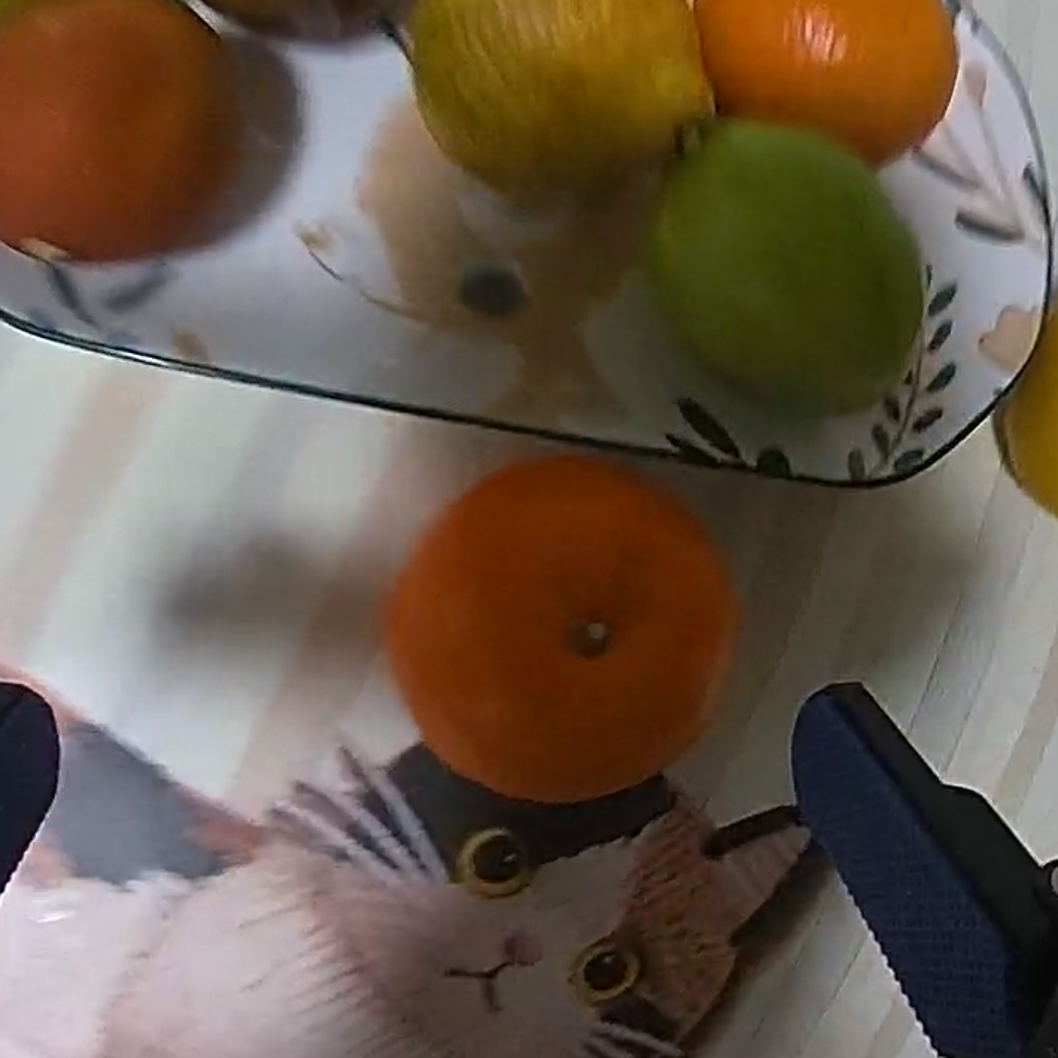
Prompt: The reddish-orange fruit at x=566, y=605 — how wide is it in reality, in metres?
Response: Maybe 0.059 metres.

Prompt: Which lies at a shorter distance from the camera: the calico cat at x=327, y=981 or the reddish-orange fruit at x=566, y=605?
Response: The nearer one is the reddish-orange fruit.

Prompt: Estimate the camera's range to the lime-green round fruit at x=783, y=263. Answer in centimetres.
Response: I'd estimate 14.9 centimetres.

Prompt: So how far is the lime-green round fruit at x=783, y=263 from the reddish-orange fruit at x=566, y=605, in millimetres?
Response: Looks like 70 millimetres.

